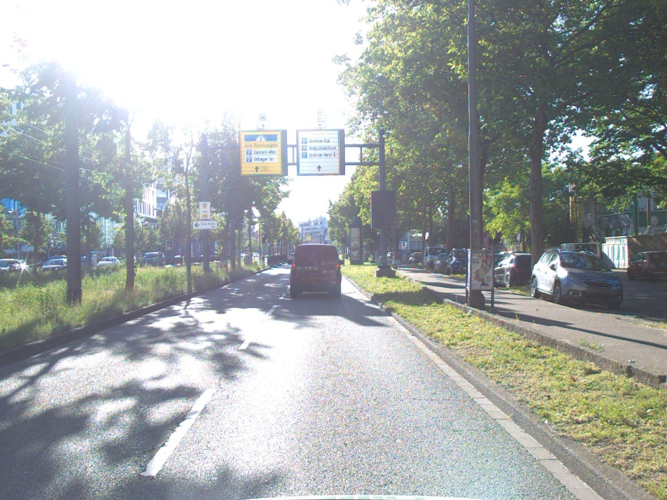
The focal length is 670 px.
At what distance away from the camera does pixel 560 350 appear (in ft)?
29.7

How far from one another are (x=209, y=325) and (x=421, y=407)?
850 centimetres

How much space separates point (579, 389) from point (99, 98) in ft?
54.5

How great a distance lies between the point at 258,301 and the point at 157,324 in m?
7.36

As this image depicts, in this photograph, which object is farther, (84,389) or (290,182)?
(290,182)

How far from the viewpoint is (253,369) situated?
351 inches

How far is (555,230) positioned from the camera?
65813 millimetres

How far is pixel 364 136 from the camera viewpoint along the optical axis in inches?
1962

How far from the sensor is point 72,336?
1162cm

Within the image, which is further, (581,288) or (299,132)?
(299,132)

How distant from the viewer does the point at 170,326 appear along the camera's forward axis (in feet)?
46.6

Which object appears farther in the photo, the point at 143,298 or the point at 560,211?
the point at 560,211

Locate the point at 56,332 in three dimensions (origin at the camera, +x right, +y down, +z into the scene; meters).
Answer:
(-4.67, 1.32, 11.36)

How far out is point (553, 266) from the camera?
19.4m

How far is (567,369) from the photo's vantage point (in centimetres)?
795

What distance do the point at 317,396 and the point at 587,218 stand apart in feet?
231

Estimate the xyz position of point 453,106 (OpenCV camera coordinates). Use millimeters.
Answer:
(4697, -5366, 26307)

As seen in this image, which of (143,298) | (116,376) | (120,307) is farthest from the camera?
(143,298)

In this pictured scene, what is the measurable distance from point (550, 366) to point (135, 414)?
4.91 metres

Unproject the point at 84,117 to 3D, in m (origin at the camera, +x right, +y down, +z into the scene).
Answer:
(-6.76, -3.43, 18.29)

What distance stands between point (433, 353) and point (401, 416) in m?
4.15

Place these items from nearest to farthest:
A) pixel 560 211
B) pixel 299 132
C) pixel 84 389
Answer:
pixel 84 389, pixel 299 132, pixel 560 211

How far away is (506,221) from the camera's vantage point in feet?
239
